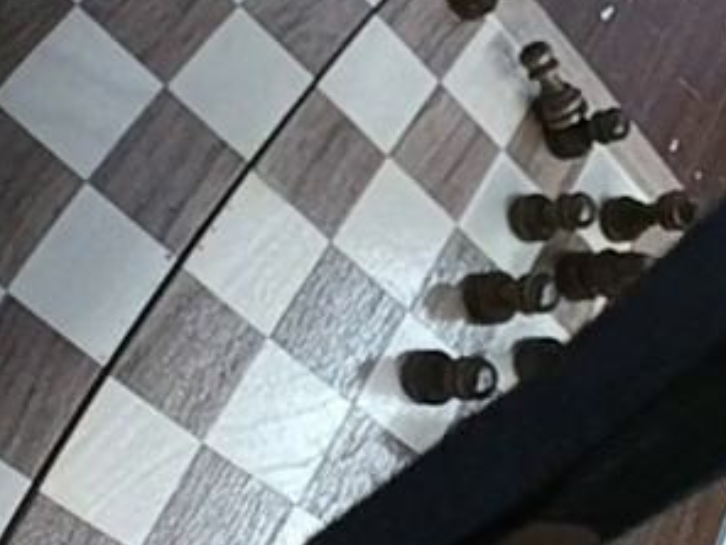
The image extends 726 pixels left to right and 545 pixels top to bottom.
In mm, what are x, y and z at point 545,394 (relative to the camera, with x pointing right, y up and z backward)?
(15, -10, -65)

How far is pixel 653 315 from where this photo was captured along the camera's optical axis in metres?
0.060

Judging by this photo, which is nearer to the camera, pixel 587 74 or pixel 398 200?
pixel 398 200

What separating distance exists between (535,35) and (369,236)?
96 mm

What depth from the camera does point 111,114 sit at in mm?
188

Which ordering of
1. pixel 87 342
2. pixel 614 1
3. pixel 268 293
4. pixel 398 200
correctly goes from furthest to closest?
pixel 614 1
pixel 398 200
pixel 268 293
pixel 87 342

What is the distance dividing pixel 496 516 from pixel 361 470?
15.1 cm

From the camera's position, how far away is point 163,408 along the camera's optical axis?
0.188 m

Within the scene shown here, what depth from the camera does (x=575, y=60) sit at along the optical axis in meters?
0.270

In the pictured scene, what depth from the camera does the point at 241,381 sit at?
0.200 m

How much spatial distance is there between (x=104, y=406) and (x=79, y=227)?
40 millimetres

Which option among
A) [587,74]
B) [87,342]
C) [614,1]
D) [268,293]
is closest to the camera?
[87,342]

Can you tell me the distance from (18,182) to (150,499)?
0.252ft

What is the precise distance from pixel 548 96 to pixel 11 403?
178 mm

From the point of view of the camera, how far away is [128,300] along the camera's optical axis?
187 millimetres

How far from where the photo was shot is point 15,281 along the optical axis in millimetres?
174

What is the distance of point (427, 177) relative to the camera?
23.4 centimetres

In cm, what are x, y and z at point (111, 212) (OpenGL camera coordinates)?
(-5.9, 1.4, -18.6)

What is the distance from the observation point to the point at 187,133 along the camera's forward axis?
198 mm

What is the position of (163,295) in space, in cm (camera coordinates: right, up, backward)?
(-4.7, -0.5, -19.1)

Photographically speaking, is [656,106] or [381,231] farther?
[656,106]

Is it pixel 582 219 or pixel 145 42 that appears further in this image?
pixel 582 219

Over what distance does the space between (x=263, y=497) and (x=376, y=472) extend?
3.4cm
